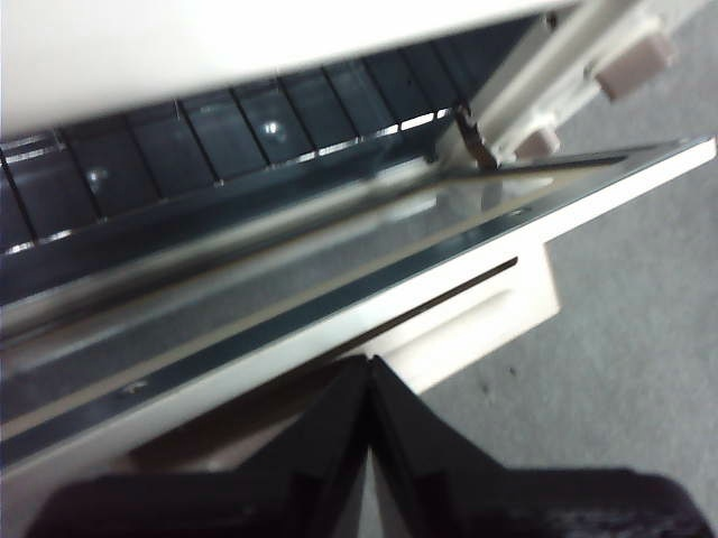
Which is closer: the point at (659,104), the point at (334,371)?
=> the point at (334,371)
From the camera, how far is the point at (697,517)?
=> ~5.2 centimetres
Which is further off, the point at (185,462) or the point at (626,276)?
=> the point at (626,276)
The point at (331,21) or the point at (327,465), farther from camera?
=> the point at (331,21)
